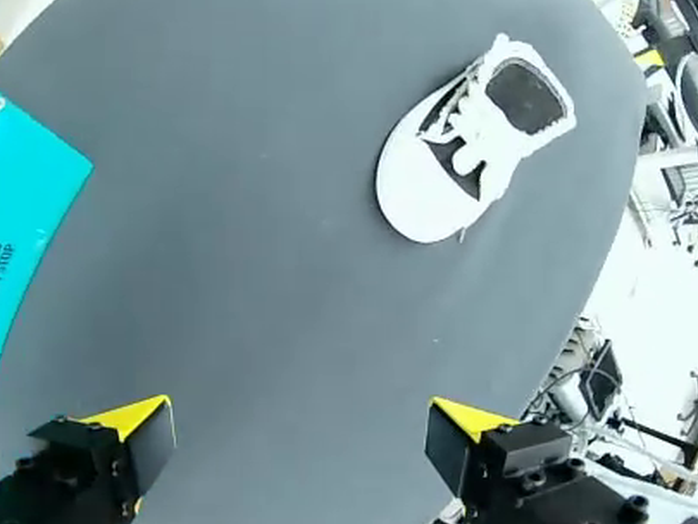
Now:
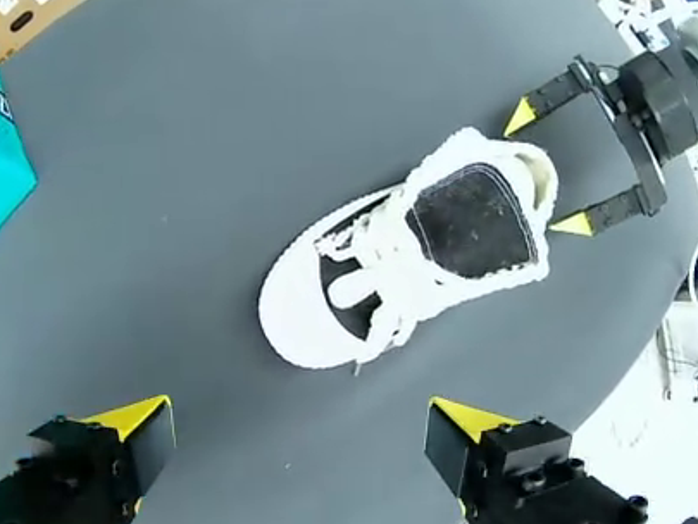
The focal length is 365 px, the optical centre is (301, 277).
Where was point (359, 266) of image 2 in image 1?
[464, 142]
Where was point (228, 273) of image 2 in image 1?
[337, 186]
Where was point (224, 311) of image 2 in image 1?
[345, 220]
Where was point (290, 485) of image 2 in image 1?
[439, 358]
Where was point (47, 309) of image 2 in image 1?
[152, 288]
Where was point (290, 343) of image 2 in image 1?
[414, 223]
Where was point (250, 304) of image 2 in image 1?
[365, 207]
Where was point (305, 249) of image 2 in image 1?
[409, 142]
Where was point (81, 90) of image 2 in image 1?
[110, 66]
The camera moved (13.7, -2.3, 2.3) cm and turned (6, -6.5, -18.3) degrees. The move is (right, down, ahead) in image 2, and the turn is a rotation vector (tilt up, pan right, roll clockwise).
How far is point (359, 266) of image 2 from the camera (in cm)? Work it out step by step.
Same point in image 1: (464, 142)
Lens distortion: too large to triangulate
Estimated depth ≈ 21.3 cm
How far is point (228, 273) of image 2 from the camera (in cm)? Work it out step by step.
Same point in image 1: (337, 186)
Lens distortion: small
Without the rotation = (337, 186) rotated by (-6, 6.5, 18.3) degrees = (399, 246)
Disparity in x = 399 − 228 = 171 px
Pixels from centre = 399 − 301 = 98 px
Depth = (focal length × move right − pixels from centre × move ahead) ÷ disparity = (365 × 13.7 − 98 × 2.3) ÷ 171 = (5000.5 − 225.4) ÷ 171 = 4775.1 ÷ 171 = 27.9 cm
